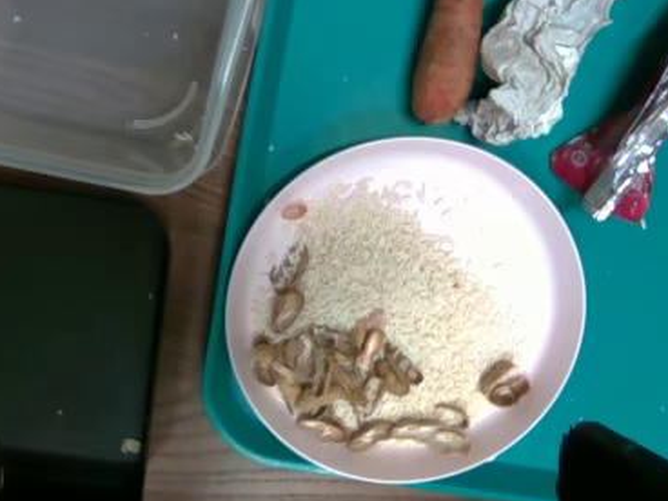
Question: Work out how far the point at (x=213, y=178) is from the camera's viewpoint.
Answer: 0.306 metres

Question: need distance the point at (x=127, y=387) to the point at (x=144, y=282)
Answer: 0.062 metres

Question: Distance between the point at (x=385, y=225) and the point at (x=371, y=117) please
Answer: 0.057 metres

Question: What depth would a depth sensor at the camera report for the point at (x=385, y=225)?
Answer: 0.312 metres

